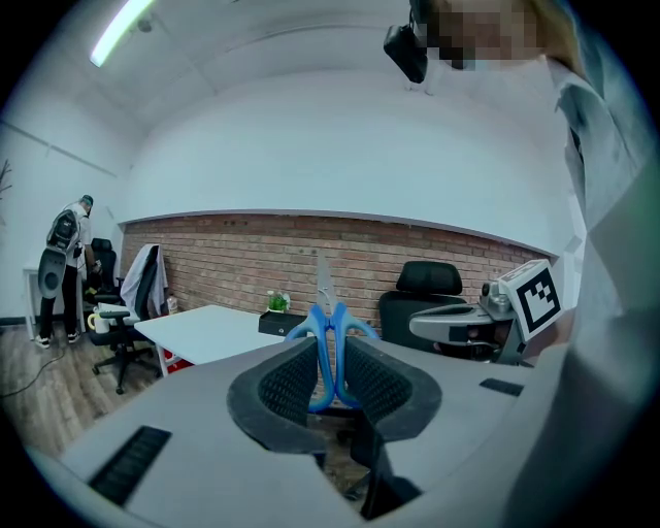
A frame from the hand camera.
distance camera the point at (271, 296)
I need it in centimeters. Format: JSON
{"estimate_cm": 92.9}
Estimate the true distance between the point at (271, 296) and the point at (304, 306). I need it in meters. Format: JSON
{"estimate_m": 0.223}
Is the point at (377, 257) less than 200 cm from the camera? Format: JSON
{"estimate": true}
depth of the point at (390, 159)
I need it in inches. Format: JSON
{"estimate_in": 33.1}
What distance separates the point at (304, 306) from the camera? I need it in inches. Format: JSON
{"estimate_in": 39.1}
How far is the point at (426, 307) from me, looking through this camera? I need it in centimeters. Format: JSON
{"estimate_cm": 80.7}
